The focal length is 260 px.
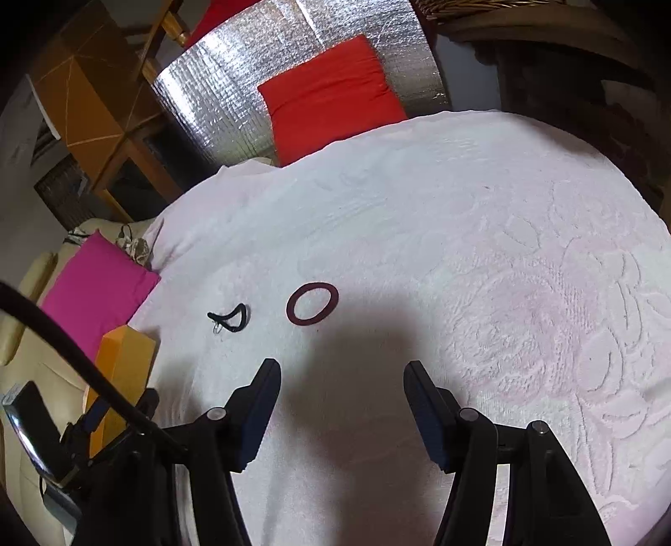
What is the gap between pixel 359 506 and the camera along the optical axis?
129 mm

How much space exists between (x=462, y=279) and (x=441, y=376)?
86 mm

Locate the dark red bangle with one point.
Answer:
(313, 303)

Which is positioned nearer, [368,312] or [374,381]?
[374,381]

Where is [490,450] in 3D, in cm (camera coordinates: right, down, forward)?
(4.4, 4.5, 5.5)

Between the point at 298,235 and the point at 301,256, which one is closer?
the point at 301,256

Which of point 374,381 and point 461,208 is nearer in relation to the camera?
point 374,381

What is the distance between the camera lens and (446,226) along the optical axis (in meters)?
0.24

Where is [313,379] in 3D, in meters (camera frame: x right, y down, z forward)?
(-0.021, 0.069, 0.204)

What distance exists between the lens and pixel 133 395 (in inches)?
11.04

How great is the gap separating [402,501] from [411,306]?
5.90 inches

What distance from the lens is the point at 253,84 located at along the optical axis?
666 millimetres

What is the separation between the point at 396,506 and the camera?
0.398ft

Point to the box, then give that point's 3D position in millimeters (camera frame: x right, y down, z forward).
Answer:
(122, 361), at (-329, 99, 277)

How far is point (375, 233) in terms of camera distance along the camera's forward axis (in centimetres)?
27.8

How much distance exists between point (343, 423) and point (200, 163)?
120.3 centimetres

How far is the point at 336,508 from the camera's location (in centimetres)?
13.3

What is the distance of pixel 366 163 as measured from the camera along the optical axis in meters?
0.40

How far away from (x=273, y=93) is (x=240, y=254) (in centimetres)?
68.5
